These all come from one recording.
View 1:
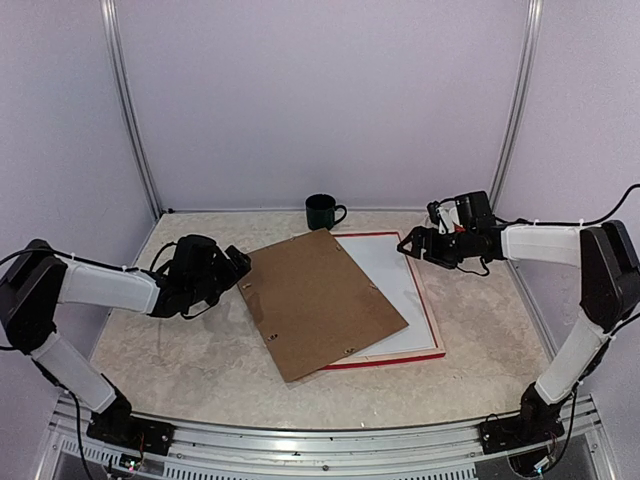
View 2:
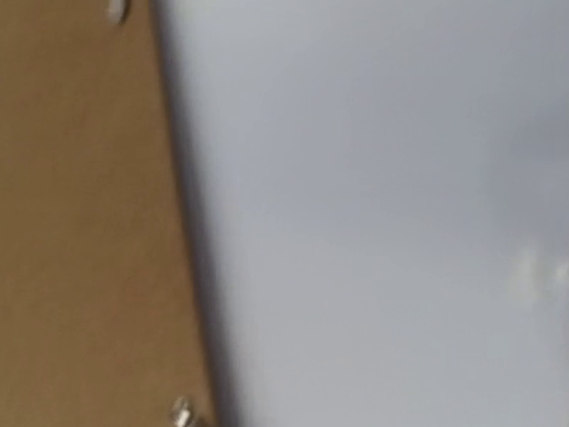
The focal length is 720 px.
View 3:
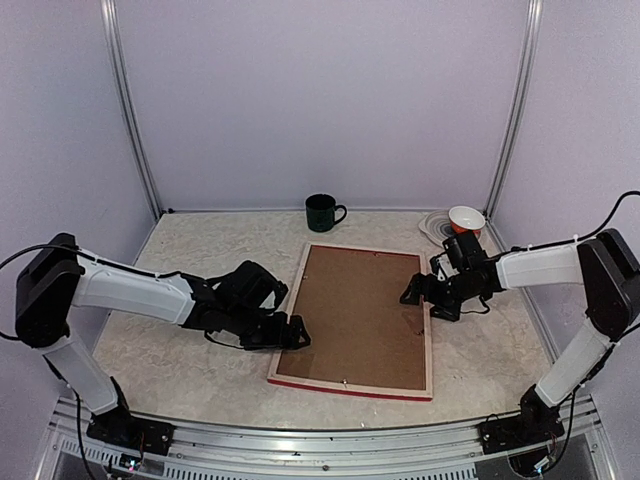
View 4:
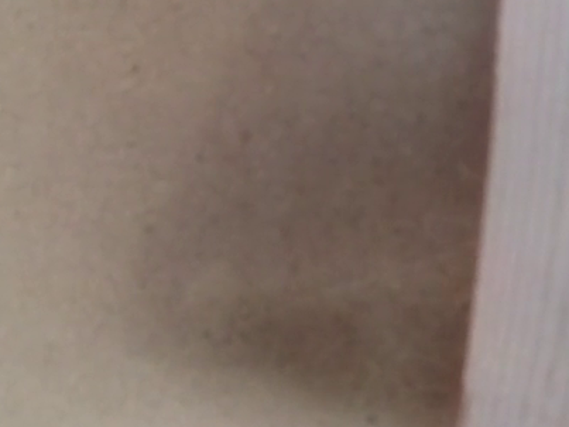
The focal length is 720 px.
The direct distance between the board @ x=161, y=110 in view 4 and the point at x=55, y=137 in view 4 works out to 1.0 inches.
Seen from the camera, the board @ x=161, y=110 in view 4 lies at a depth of 4.8 inches.
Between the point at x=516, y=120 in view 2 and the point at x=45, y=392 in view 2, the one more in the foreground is the point at x=516, y=120 in view 2.
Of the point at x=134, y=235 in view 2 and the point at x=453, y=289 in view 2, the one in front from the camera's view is the point at x=453, y=289 in view 2.
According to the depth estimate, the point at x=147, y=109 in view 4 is 4.9 inches from the camera.
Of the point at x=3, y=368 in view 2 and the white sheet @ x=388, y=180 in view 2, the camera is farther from the point at x=3, y=368 in view 2.
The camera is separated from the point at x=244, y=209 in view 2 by 9.6 inches.
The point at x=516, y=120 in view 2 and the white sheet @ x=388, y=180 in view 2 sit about 1.7 inches from each other.
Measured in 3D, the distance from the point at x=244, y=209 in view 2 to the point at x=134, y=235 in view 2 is 1.6 inches.
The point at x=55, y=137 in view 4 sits 5.2 inches from the camera.
